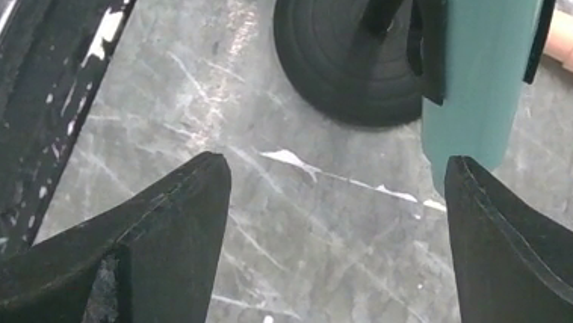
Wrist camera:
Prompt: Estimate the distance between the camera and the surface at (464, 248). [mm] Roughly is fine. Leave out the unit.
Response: 119

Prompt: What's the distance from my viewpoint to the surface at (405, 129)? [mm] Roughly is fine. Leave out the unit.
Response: 366

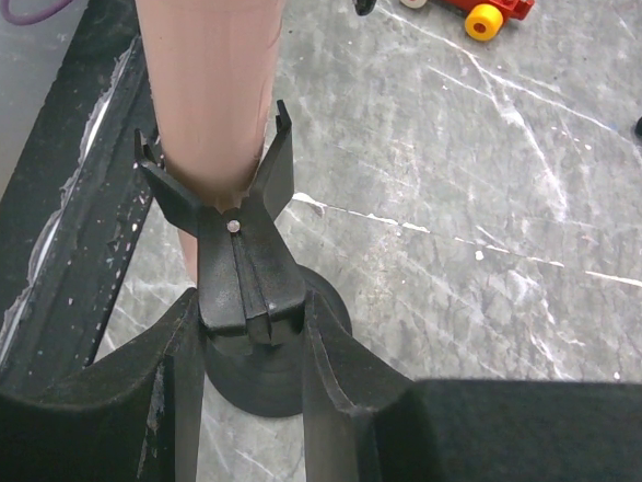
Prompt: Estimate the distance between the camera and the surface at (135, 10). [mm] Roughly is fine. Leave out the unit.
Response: 410

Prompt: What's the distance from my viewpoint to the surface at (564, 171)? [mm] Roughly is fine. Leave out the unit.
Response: 390

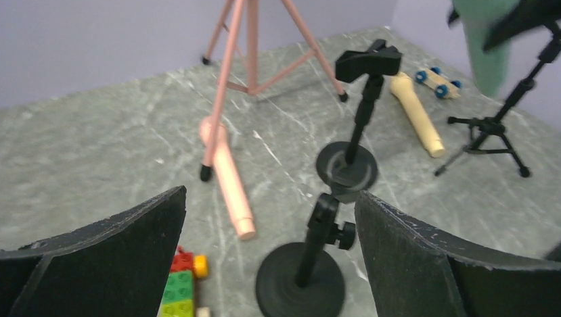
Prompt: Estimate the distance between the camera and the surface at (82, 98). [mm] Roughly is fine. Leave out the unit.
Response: 599

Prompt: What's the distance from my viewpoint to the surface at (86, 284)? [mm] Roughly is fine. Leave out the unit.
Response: 74

